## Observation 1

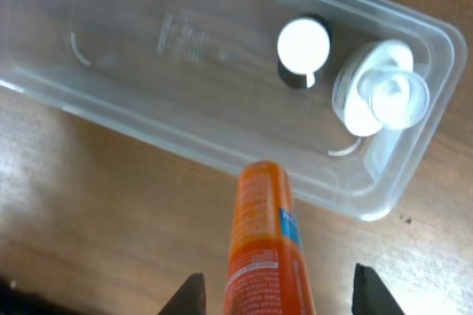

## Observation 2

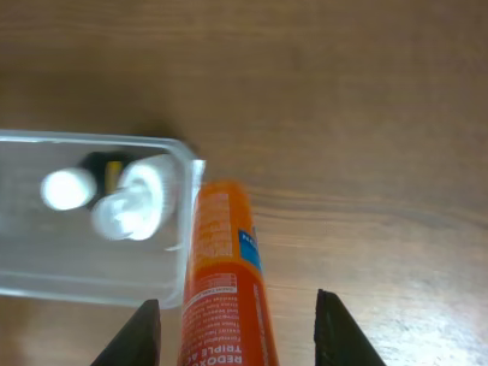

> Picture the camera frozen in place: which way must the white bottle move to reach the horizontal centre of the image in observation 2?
Right.
